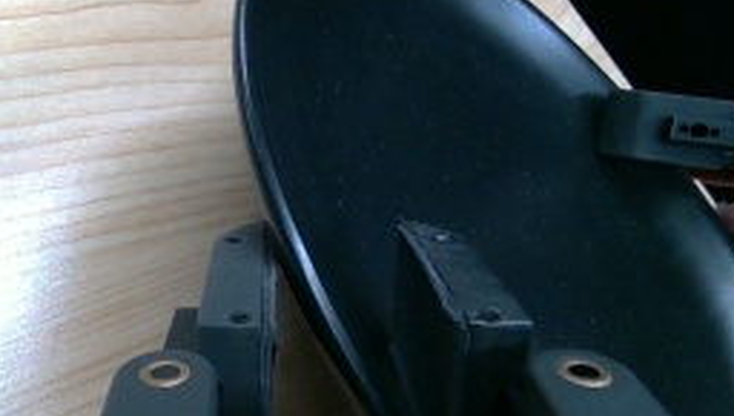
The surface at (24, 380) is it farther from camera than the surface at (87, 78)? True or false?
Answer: False
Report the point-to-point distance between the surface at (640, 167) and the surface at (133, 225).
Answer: 18.6 centimeters
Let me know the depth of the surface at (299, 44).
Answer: 17.8 centimeters
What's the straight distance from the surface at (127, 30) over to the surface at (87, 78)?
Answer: 2.7 centimeters
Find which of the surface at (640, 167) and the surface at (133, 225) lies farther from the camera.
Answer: The surface at (640, 167)
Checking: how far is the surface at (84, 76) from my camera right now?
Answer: 16.4 centimeters
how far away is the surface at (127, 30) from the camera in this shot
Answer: 18.3 centimeters
